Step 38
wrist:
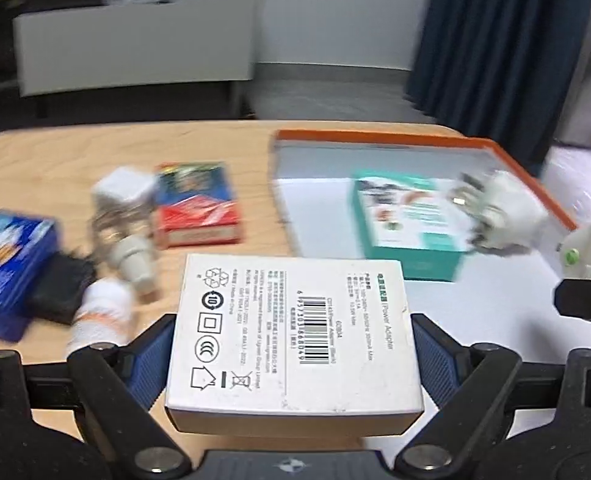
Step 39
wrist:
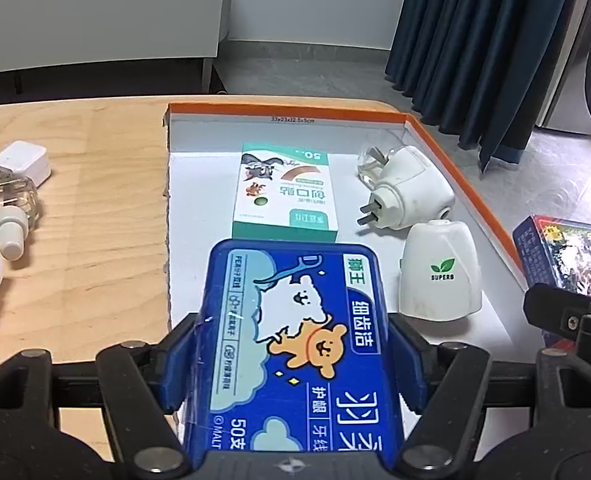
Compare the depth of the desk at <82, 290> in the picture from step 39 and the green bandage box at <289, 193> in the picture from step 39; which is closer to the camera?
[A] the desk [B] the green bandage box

A

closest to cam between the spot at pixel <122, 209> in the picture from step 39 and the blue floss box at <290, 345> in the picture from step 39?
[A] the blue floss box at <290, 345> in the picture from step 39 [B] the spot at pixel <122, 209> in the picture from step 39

A

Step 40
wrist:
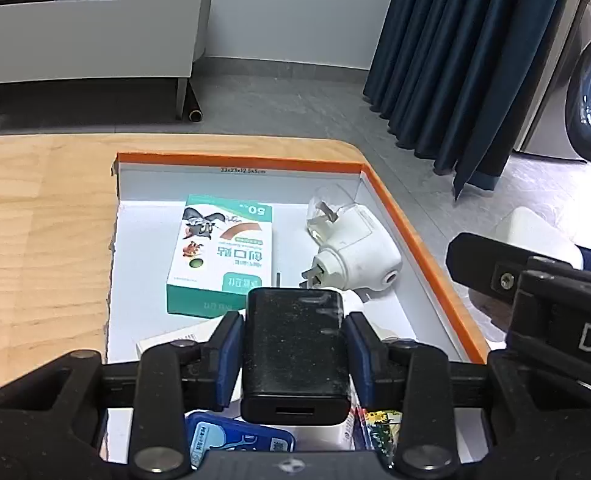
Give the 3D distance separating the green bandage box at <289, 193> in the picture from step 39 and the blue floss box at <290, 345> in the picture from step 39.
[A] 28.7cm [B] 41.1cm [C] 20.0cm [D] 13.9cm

C

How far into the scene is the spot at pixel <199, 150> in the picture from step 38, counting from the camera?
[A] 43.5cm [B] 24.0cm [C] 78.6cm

A

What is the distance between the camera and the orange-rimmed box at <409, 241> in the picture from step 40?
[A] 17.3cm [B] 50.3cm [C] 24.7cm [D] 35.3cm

D

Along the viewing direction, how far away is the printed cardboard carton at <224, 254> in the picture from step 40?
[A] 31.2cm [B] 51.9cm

A

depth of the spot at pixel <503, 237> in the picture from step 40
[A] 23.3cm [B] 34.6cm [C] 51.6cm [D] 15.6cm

D

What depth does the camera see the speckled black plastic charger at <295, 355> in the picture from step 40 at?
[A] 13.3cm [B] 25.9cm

A

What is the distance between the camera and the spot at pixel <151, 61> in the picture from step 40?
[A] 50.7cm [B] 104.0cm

B

